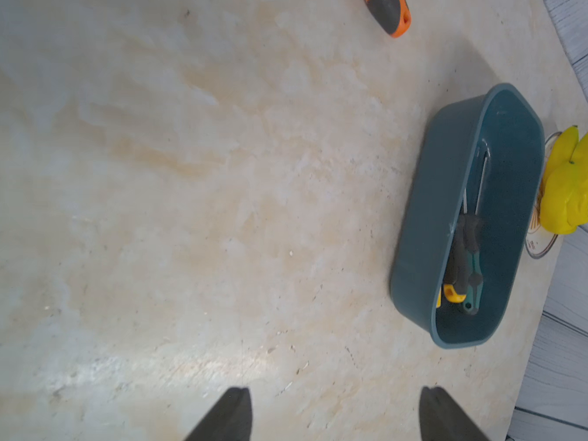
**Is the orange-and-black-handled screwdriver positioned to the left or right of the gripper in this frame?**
The lateral correction needed for the orange-and-black-handled screwdriver is to the right.

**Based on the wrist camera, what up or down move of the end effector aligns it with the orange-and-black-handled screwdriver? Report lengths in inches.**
According to the wrist camera, the orange-and-black-handled screwdriver sits relative to the claw's center line at 5.2 inches up.

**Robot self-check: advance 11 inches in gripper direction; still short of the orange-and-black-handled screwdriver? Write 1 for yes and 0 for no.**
0

